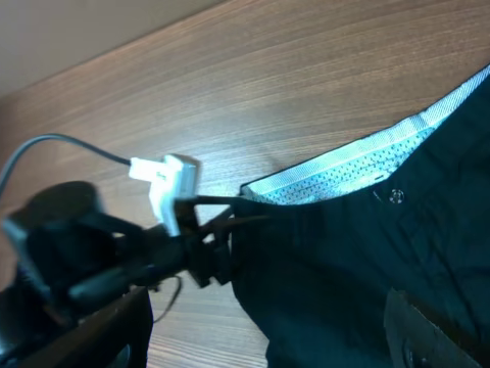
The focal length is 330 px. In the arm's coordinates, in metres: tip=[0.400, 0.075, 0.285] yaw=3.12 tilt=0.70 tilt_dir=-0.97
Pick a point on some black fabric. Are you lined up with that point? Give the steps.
Black fabric: at (488, 244)
Going straight down, the gripper lands at: (394, 246)
Error right in the picture ~ 0.085 m
Error up in the picture ~ 0.004 m
Picture right, in the arm's axes = (cos(yaw), sin(yaw)) = (cos(3.12), sin(3.12)) = (-1.000, 0.022)
Picture up, in the arm's axes = (-sin(yaw), cos(yaw)) = (-0.022, -1.000)
Move = error right * picture right + error up * picture up = 0.085 * (-1.000, 0.022) + 0.004 * (-0.022, -1.000) = (-0.085, -0.002) m
Goal = tip + move = (0.400, 0.075) + (-0.085, -0.002) = (0.315, 0.073) m
Length of the move = sqrt((-0.085)**2 + (-0.002)**2) = 0.085 m
Lined up (within 0.02 m)? 0.085 >= 0.02, so no
